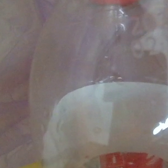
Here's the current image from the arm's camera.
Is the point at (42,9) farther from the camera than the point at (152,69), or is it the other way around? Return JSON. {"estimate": "point at (42,9)"}
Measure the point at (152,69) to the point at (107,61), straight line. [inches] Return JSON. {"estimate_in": 2.0}
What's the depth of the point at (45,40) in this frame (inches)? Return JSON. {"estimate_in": 10.4}
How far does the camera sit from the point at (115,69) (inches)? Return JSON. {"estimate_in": 9.3}
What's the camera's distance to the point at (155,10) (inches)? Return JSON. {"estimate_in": 9.6}
